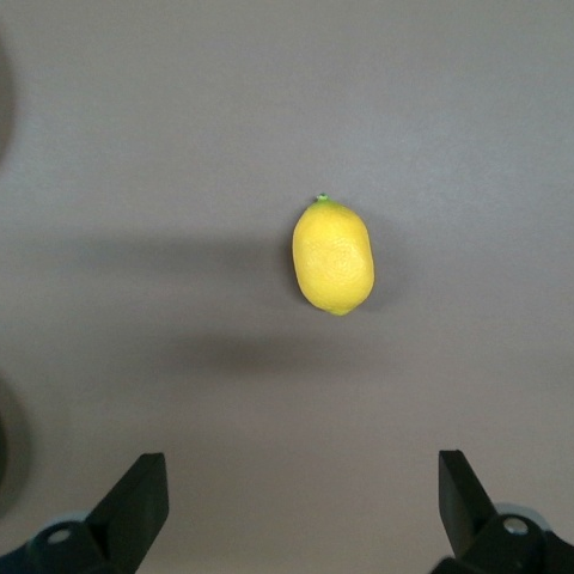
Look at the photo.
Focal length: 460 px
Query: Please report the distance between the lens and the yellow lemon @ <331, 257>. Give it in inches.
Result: Depth: 13.2 in.
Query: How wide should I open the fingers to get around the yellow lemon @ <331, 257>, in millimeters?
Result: That'd be about 59 mm.
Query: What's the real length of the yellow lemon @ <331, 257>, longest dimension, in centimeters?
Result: About 9.7 cm.
